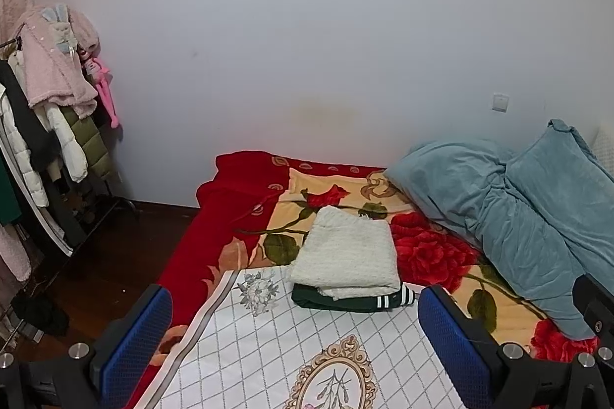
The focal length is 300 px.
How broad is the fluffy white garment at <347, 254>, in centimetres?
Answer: around 27.8 centimetres
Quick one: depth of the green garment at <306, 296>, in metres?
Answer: around 0.826 metres
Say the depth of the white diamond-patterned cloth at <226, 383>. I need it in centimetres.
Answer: around 64.7 centimetres
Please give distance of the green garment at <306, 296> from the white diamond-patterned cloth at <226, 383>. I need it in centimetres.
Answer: around 33.1 centimetres
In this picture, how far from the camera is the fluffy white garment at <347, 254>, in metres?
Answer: around 0.822 metres
